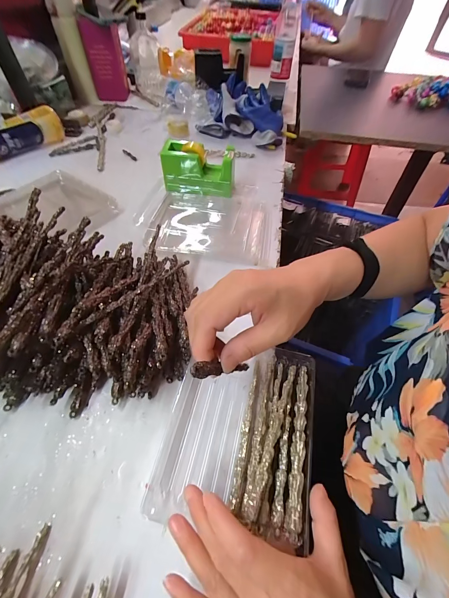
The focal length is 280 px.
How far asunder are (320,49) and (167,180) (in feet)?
3.872

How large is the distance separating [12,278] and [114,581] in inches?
10.66

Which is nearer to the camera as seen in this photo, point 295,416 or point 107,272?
point 295,416

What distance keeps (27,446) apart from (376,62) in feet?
6.102

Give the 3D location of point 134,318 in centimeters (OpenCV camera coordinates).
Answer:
(-9.4, 2.1, 29.2)

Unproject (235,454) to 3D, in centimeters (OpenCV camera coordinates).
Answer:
(1.1, 15.5, 28.0)

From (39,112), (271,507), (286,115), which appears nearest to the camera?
(271,507)

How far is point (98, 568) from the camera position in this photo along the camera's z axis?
0.753 feet

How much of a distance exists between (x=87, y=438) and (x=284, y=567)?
20.8cm

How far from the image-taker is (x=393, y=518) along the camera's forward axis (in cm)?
22.1

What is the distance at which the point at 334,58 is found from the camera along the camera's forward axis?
1149 mm

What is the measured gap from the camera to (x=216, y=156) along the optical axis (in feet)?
2.065

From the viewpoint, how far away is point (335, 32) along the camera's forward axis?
61.73 inches

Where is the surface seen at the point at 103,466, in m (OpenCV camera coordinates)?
(-0.117, 0.163, 0.273)

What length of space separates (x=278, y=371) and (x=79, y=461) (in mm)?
223

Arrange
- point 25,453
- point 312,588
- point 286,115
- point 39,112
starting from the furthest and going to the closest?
point 286,115 > point 39,112 > point 25,453 > point 312,588

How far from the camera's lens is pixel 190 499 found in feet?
0.766

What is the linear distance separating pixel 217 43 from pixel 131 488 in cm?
122.3

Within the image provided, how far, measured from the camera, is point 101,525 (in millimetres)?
247

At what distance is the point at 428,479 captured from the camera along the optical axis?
18.2 centimetres

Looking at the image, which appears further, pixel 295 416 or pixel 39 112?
pixel 39 112

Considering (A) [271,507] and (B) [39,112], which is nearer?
(A) [271,507]

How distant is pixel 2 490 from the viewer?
10.22 inches
